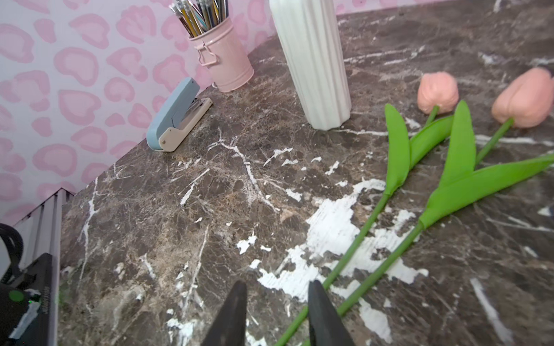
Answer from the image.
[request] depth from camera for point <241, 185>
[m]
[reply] 0.291 m
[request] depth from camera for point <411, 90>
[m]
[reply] 0.280 m
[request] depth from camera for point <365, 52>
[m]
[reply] 0.376 m
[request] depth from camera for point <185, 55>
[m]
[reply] 0.579 m
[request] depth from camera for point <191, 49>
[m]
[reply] 0.583 m
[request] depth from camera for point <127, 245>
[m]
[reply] 0.302 m
